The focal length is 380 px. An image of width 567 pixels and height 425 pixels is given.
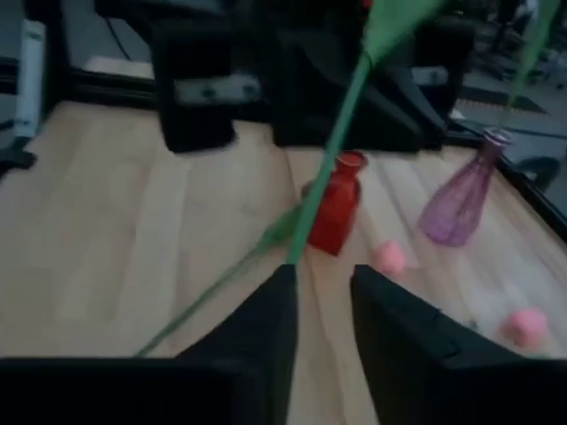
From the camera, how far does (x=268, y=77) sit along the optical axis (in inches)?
7.01

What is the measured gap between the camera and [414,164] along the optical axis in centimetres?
62.0

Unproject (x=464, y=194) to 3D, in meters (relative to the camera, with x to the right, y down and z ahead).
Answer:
(0.216, -0.022, 0.453)

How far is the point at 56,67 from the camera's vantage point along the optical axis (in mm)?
532

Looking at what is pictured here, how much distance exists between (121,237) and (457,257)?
0.39 metres

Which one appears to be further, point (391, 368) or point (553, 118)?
point (553, 118)

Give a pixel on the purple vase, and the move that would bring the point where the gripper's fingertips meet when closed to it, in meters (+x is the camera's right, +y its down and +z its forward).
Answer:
(458,201), offset (0.199, -0.033, 0.348)

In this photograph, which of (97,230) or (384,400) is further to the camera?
(97,230)

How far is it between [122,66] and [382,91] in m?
0.64

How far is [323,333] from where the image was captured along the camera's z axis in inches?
13.72

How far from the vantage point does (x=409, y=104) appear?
0.15 meters

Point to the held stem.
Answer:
[340,130]

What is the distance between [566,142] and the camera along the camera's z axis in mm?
2972

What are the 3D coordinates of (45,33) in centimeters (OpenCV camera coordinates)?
(-30.9, -23.2, 50.0)

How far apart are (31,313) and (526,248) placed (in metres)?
0.56

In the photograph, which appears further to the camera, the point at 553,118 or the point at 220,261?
the point at 553,118

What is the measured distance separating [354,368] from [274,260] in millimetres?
135

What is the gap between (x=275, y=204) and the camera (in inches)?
18.76

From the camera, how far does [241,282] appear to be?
0.38 m
